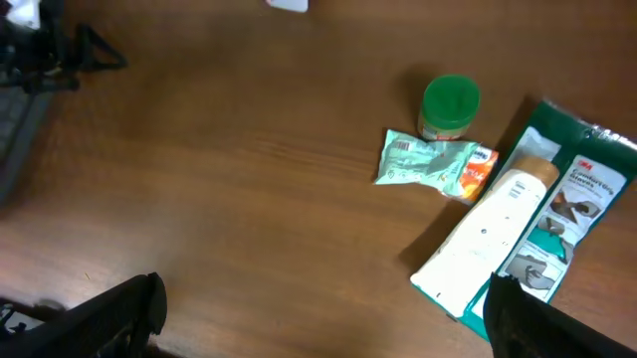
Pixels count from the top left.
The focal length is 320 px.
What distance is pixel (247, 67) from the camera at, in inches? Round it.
23 inches
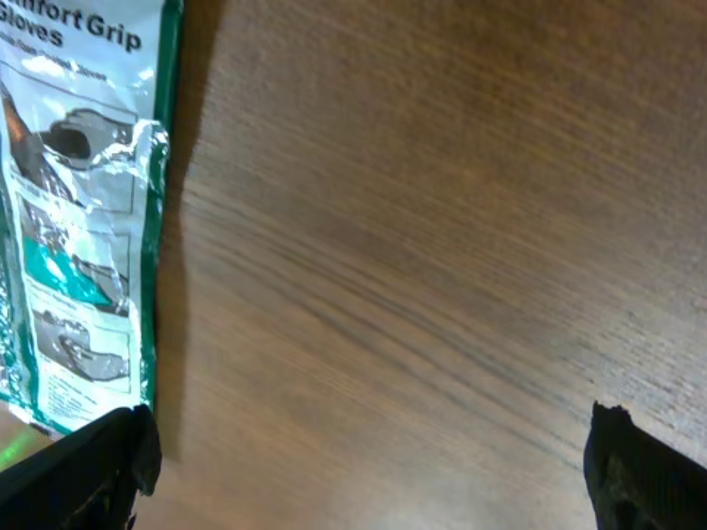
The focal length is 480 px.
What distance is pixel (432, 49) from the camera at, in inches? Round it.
5 inches
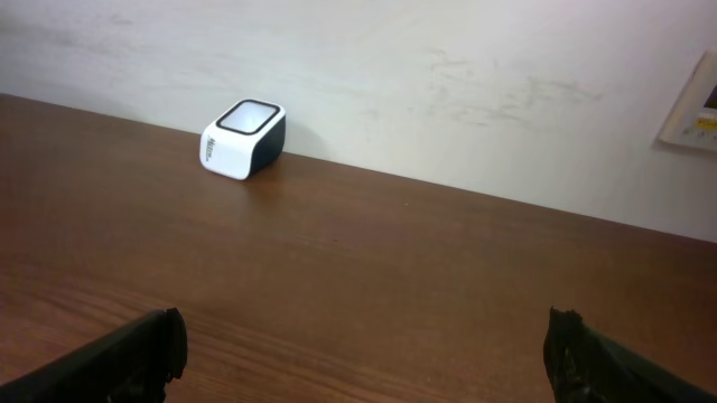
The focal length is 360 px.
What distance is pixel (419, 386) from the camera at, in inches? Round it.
11 inches
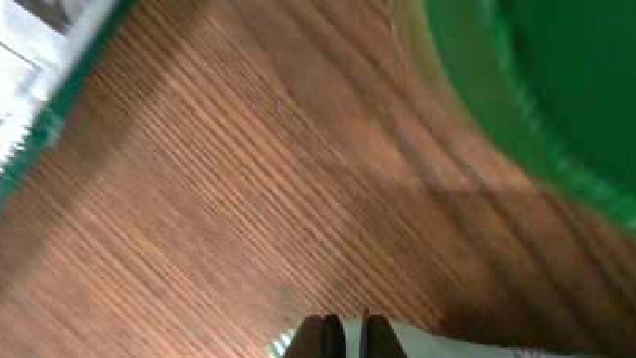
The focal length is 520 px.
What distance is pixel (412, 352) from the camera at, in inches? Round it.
5 inches
